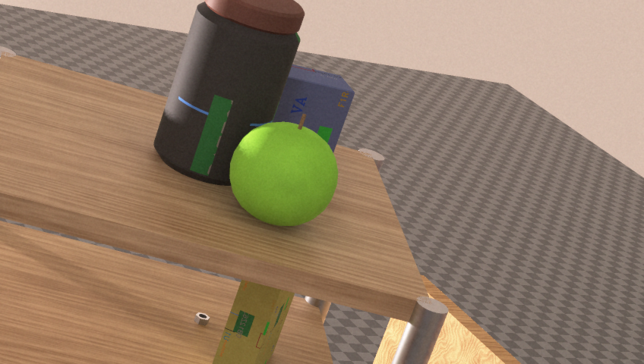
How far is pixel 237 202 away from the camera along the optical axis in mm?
1057

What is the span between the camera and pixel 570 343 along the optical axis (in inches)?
184.36

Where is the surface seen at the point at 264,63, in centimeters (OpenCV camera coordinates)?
(-3.7, -7.7, 104.2)

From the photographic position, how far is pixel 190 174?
1067 millimetres

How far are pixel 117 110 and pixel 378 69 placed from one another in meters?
5.744

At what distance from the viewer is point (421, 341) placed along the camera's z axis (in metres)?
1.002

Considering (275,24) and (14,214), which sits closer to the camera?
(14,214)

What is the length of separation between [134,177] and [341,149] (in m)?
0.242

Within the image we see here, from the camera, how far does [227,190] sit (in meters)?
1.072

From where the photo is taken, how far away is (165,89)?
5638 mm

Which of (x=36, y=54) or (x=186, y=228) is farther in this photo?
(x=36, y=54)

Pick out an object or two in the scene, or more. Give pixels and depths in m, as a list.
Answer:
- jar (226, 83): 1.042 m

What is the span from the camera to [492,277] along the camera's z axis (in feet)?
16.321

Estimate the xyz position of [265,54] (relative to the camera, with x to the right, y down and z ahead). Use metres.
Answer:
(-0.037, -0.082, 1.040)

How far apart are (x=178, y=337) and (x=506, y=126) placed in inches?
221.40

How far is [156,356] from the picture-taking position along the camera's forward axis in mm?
1114

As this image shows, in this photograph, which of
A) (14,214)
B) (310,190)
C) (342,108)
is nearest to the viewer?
(14,214)

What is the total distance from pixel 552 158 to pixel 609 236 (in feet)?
2.533
